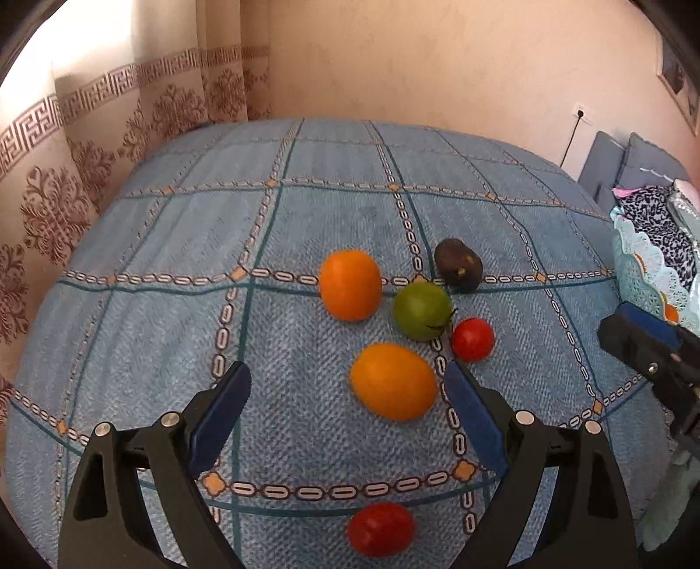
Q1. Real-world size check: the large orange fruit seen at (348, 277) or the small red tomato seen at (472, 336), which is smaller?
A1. The small red tomato

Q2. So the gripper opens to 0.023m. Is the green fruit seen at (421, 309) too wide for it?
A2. Yes

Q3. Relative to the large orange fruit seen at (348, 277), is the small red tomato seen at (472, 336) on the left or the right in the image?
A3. Right

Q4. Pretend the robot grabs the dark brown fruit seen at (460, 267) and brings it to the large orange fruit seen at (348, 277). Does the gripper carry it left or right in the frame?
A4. Left

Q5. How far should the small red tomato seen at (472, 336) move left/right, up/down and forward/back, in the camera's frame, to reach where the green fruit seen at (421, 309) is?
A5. 0.031m to the left, 0.016m up, 0.003m forward

